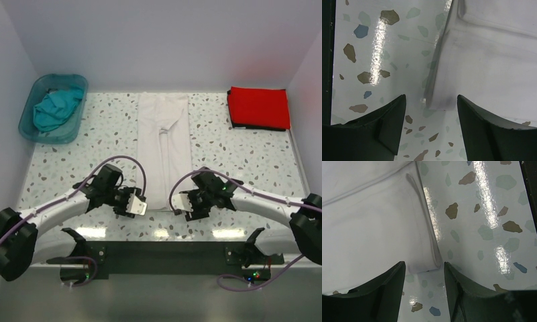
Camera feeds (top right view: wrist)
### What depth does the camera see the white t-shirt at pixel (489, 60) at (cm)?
16.7 cm

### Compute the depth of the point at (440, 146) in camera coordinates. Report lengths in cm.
19.8 cm

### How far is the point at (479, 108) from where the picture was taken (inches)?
4.1 in

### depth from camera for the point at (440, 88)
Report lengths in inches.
6.6 in

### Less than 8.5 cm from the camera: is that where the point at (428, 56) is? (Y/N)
N

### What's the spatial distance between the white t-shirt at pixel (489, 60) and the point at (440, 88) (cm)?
7.3 cm

